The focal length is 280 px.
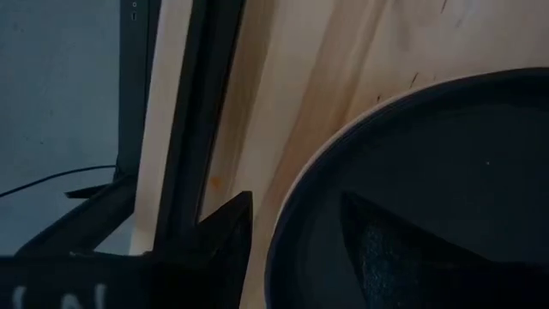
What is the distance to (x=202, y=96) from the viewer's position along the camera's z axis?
140mm

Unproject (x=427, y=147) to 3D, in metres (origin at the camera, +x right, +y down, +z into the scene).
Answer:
(0.069, -0.005, 0.126)

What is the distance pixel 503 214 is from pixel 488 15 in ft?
0.326

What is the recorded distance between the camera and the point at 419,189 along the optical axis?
0.134 m

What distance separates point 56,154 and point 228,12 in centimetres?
132.5

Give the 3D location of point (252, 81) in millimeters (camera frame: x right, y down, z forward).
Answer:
(-13, -42, 151)

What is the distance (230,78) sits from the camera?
15.2 cm

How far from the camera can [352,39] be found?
0.466ft

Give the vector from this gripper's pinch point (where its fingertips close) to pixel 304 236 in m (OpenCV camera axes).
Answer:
(0.004, 0.020, 0.028)

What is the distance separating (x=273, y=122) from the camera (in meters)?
0.157

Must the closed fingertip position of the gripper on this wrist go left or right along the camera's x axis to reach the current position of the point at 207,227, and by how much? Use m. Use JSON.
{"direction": "left", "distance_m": 0.029}

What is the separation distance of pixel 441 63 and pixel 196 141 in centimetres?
13.4

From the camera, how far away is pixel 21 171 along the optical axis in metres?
1.157

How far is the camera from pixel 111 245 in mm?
172

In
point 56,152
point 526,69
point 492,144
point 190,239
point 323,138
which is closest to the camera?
point 190,239

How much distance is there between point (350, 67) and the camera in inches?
5.75

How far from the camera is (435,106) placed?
114mm

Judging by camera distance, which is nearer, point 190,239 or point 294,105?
point 190,239

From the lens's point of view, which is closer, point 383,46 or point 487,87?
point 487,87

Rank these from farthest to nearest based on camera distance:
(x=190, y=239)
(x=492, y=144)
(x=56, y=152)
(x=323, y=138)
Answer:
1. (x=56, y=152)
2. (x=323, y=138)
3. (x=492, y=144)
4. (x=190, y=239)

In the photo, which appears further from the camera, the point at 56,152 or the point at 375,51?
the point at 56,152

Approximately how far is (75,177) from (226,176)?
1249 mm

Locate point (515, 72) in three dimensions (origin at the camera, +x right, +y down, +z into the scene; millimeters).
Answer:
(90, -32, 103)

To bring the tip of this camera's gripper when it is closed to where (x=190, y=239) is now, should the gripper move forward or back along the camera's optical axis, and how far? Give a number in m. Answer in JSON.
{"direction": "back", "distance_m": 0.043}

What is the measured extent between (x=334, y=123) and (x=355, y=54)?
0.123 ft

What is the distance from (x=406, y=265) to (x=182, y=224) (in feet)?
0.438

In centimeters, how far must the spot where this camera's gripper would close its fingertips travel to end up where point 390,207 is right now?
5.4
